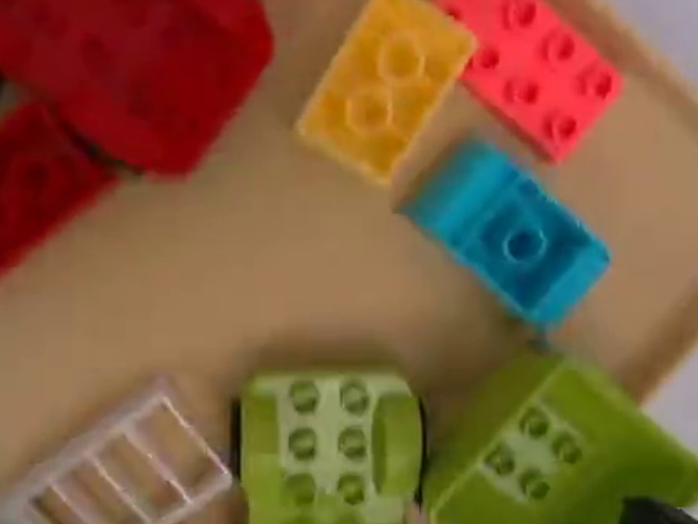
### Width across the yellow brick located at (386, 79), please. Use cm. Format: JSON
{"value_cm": 3.2}

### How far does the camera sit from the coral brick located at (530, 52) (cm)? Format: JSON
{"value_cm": 19.9}

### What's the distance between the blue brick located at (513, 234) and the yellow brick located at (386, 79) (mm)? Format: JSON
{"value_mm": 60}

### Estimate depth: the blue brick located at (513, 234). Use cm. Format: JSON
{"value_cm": 19.8}

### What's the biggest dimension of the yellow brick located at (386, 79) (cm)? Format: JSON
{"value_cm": 5.1}

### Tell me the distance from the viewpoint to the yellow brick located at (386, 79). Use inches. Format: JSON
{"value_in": 7.3}

